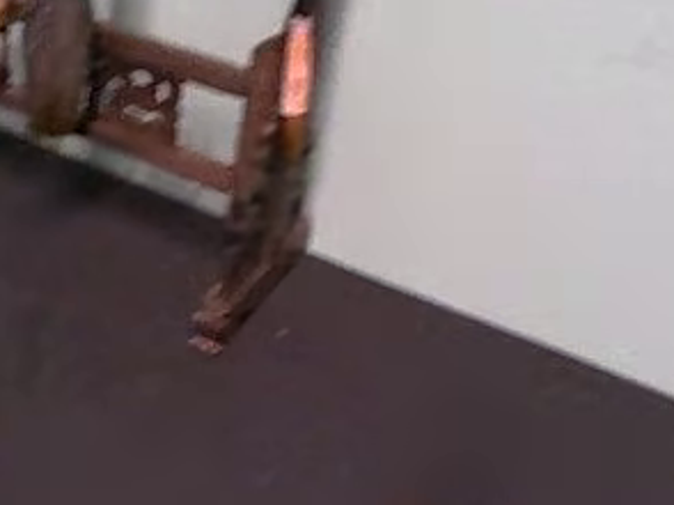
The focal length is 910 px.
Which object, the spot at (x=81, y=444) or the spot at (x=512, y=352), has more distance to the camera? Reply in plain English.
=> The spot at (x=512, y=352) is the farther one.
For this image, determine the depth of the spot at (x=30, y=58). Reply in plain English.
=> The camera is 372 millimeters from the spot at (x=30, y=58).
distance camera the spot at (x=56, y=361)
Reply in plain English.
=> Roughly 362 millimeters from the viewpoint.
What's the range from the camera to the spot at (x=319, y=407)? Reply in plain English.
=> Its depth is about 371 millimeters.
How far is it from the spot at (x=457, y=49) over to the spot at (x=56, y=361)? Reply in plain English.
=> That's roughly 213 millimeters.
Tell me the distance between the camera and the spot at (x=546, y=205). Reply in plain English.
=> About 409 millimeters from the camera.
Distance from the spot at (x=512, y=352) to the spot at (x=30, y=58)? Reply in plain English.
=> That's roughly 252 millimeters.
